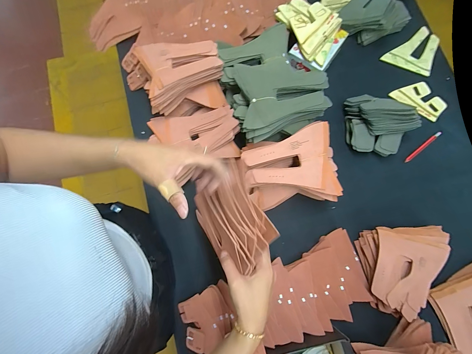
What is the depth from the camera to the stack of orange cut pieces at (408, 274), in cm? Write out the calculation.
Edge pixels: (409, 226), (409, 322)
Actual size across the line of sight ≈ 22.7 cm
Size in pixels = 322 − 226 = 96 px
Focal length ≈ 240 px
Distance from the camera = focal length × actual size / size in pixels = 240 × 22.7 / 96 = 56.8 cm
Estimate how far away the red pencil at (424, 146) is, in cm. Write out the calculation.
Edge pixels: (404, 162), (440, 131)
Actual size across the line of sight ≈ 13.6 cm
Size in pixels = √((440 − 404)² + (162 − 131)²) = 48 px
Distance from the camera = focal length × actual size / size in pixels = 240 × 13.6 / 48 = 68.0 cm
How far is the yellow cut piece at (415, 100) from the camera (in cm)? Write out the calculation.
Edge pixels: (391, 91), (438, 118)
Actual size across the line of sight ≈ 16.2 cm
Size in pixels = √((438 − 391)² + (118 − 91)²) = 54 px
Distance from the camera = focal length × actual size / size in pixels = 240 × 16.2 / 54 = 72.0 cm
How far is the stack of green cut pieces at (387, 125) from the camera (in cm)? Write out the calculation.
Edge pixels: (344, 123), (421, 123)
Actual size across the line of sight ≈ 20.7 cm
Size in pixels = 421 − 344 = 77 px
Distance from the camera = focal length × actual size / size in pixels = 240 × 20.7 / 77 = 64.5 cm
